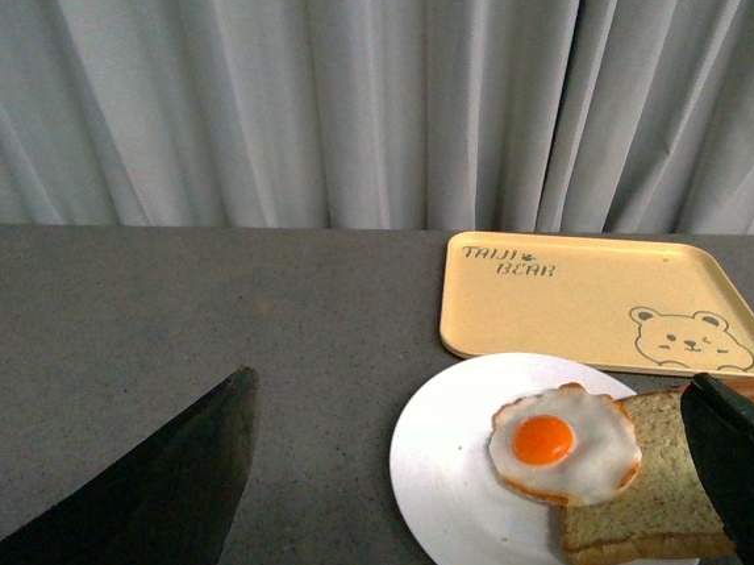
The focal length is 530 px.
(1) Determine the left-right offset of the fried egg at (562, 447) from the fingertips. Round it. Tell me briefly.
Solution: About 9 cm right, I think.
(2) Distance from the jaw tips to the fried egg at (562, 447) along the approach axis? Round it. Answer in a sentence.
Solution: I'd say 17 cm.
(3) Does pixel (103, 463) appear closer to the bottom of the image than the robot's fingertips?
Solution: Yes.
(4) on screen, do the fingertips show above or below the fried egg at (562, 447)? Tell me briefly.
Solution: The fingertips appear above the fried egg at (562, 447) in the camera image.
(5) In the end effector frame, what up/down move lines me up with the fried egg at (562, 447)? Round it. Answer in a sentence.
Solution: It's 20 cm down.
